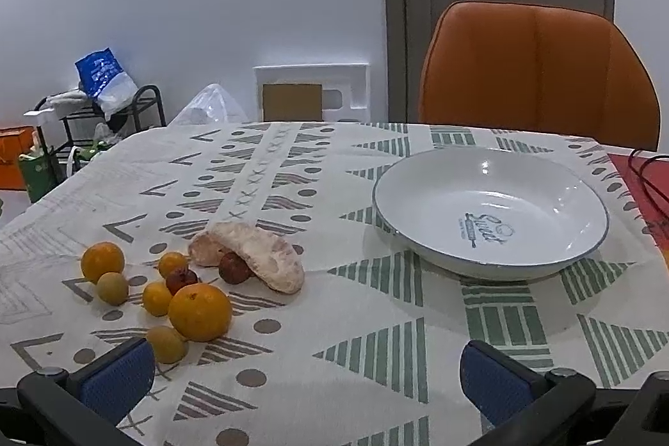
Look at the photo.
**Question:** For a two-finger grasp, how wide is the orange at (200, 309)?
Options: 2.0 centimeters | 4.2 centimeters | 8.8 centimeters
**Answer:** 4.2 centimeters

**Question:** Please determine how far apart the orange at (200, 309) and the white plate at (484, 214) are.
Options: 125.5 centimeters | 26.9 centimeters | 12.5 centimeters | 58.1 centimeters
**Answer:** 26.9 centimeters

**Question:** Which of these is closer to the viewer: the orange at (200, 309) or the white plate at (484, 214)?
Options: the white plate | the orange
**Answer:** the orange

